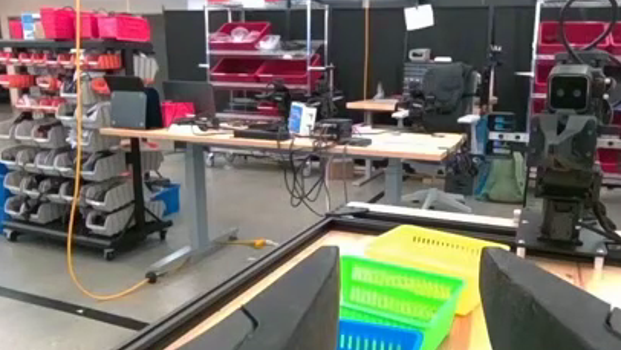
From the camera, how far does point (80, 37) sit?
2.787 metres

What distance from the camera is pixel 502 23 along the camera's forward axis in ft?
14.032

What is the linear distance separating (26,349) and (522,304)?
2.382m

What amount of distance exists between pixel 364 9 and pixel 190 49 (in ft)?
6.003

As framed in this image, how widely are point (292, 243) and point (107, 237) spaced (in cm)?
251.4

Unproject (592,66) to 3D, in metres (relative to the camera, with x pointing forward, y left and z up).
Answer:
(0.577, -0.349, 0.135)

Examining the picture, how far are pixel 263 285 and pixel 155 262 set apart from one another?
8.055 feet

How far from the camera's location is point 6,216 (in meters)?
3.333

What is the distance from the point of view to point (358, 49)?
189.39 inches

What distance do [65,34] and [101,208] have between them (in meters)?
0.978

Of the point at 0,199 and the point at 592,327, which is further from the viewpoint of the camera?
the point at 0,199

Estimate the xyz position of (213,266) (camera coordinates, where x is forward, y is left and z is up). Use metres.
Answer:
(2.816, 0.528, -0.511)

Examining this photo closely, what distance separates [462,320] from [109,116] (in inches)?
102.48

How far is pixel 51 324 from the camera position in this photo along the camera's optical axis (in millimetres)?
2248

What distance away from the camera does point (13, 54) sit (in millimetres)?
3146

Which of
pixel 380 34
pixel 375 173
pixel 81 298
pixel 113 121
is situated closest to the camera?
pixel 81 298

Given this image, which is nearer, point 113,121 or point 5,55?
point 113,121

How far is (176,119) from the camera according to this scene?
276.4 centimetres

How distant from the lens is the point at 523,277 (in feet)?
0.269

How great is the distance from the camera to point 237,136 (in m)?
2.390

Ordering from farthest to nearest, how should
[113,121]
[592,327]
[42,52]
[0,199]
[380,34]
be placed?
[380,34] > [0,199] > [42,52] > [113,121] > [592,327]

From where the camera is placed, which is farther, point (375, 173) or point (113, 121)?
point (375, 173)

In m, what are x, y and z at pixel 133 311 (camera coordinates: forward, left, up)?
(2.347, 0.796, -0.623)
